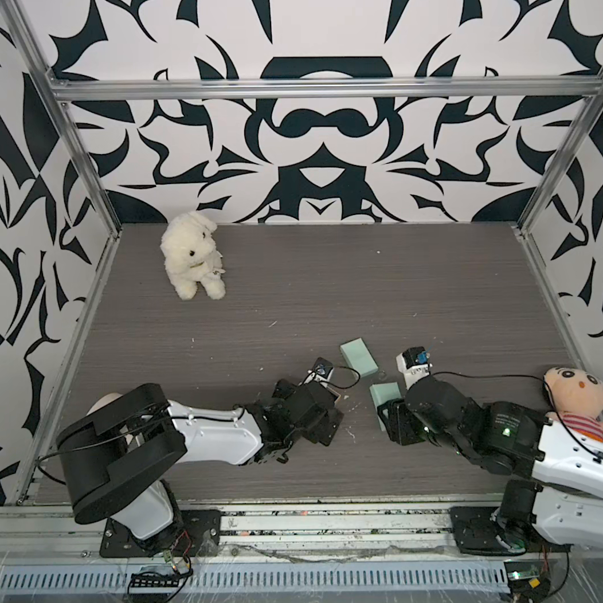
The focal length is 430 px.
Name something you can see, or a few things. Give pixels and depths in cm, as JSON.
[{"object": "white plush bunny", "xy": [193, 258], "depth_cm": 95.1}]
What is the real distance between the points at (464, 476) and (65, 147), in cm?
112.1
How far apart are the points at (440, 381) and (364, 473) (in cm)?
34.9
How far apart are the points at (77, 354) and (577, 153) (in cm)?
129.4
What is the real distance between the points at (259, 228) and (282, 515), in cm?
73.1
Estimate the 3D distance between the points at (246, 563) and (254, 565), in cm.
1.5
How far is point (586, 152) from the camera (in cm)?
102.9
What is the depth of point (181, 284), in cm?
105.5
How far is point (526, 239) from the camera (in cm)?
126.4
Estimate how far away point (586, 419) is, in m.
0.820
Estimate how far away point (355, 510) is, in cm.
79.0
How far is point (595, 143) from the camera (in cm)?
99.9
